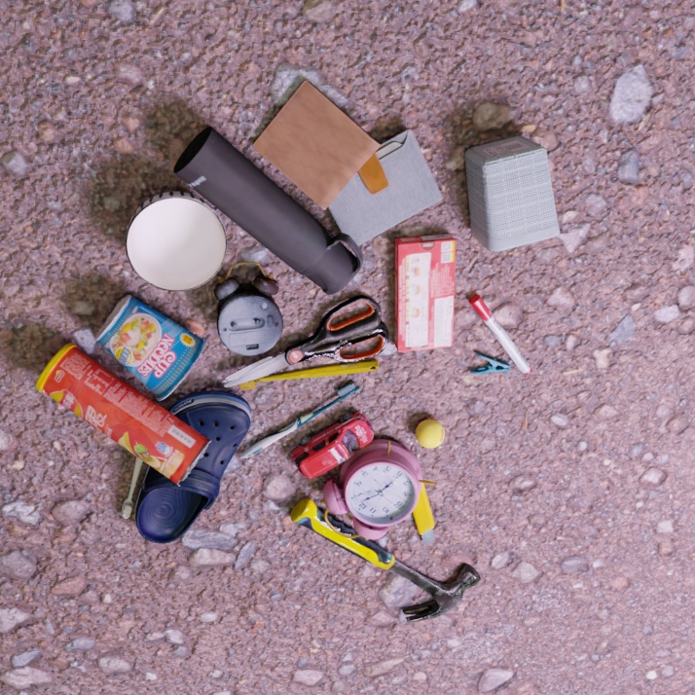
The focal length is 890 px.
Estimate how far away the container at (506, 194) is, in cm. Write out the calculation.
Edges: (502, 139), (519, 246)
Actual size parallel to the image plane ≈ 13.1 cm
Size in the image = √((519 - 502)² + (246 - 139)²) = 108 px
Distance from the camera = focal length · actual size / size in the image = 890 · 13.1 / 108 = 108.0 cm
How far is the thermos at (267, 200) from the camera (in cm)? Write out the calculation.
Edges: (187, 145), (352, 278)
Actual size parallel to the image plane ≈ 24.8 cm
Size in the image = √((352 - 187)² + (278 - 145)²) = 212 px
Distance from the camera = focal length · actual size / size in the image = 890 · 24.8 / 212 = 104.1 cm
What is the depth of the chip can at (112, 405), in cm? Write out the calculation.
Edges: (48, 362), (195, 465)
Actual size parallel to the image plane ≈ 22.1 cm
Size in the image = √((195 - 48)² + (465 - 362)²) = 179 px
Distance from the camera = focal length · actual size / size in the image = 890 · 22.1 / 179 = 109.9 cm
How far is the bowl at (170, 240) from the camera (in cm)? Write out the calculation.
Edges: (126, 240), (226, 240)
Actual size parallel to the image plane ≈ 11.8 cm
Size in the image = 226 - 126 = 100 px
Distance from the camera = focal length · actual size / size in the image = 890 · 11.8 / 100 = 105.0 cm
